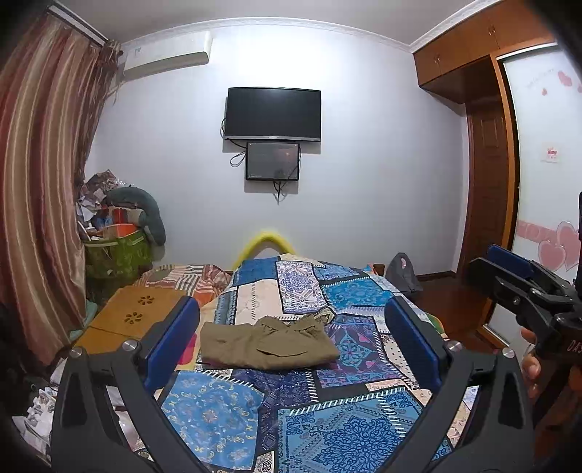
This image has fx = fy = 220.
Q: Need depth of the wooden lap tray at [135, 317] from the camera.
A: 63.6cm
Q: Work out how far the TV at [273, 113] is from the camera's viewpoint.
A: 150.4cm
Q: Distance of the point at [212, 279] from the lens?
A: 111.4cm
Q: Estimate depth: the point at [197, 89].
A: 143.5cm
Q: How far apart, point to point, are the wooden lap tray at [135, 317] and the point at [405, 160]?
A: 222.4cm
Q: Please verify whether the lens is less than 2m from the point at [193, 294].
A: Yes
